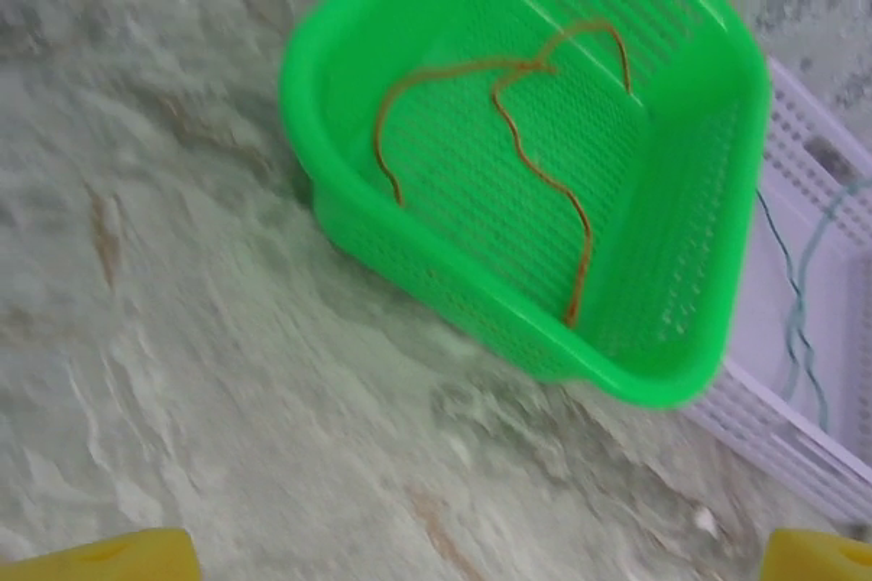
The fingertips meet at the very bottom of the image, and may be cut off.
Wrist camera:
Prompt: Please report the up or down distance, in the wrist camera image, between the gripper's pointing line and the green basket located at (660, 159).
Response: Up 0.4in.

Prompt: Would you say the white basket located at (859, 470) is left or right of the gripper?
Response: Right.

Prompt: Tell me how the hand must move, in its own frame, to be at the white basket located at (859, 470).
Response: Right 9.9in; down 6.3in; forward 9.1in.

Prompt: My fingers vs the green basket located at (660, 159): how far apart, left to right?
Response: Right 6.0in.

